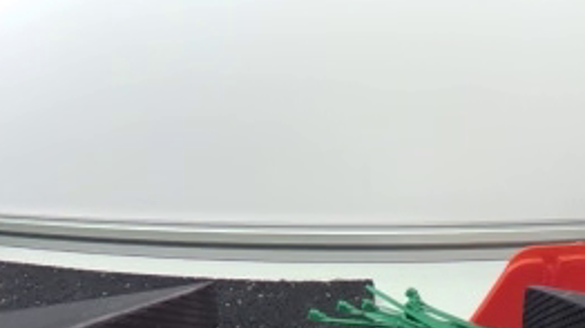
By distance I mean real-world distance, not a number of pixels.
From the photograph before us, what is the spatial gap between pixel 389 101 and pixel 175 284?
328 millimetres

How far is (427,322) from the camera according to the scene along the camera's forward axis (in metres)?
0.292

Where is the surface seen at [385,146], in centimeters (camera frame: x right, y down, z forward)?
(11.3, -2.2, 61.6)

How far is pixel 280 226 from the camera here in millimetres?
632

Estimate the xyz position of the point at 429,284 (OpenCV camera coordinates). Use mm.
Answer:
(148, 133, 533)

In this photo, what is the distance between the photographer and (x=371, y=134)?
616mm

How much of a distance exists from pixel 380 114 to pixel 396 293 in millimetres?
217

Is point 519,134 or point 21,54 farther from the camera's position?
point 21,54

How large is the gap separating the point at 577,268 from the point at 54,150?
0.670 m

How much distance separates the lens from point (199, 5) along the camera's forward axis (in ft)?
2.002

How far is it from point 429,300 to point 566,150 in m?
0.276

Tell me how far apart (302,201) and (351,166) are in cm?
7.8

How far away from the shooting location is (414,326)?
29.1 cm

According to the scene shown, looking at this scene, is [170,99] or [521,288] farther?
[170,99]

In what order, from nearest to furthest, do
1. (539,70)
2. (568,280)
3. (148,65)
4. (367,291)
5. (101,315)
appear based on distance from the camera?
(101,315) → (568,280) → (367,291) → (539,70) → (148,65)

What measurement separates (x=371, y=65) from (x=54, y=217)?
19.66 inches

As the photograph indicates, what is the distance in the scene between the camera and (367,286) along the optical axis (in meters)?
0.502

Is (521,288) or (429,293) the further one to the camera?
(429,293)

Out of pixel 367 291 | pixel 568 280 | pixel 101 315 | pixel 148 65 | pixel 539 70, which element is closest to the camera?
pixel 101 315

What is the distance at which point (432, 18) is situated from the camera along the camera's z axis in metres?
0.574

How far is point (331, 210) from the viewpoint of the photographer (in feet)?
2.112

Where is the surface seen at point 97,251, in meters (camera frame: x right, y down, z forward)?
(-0.270, 0.116, 0.653)

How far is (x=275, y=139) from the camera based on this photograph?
2.081 feet
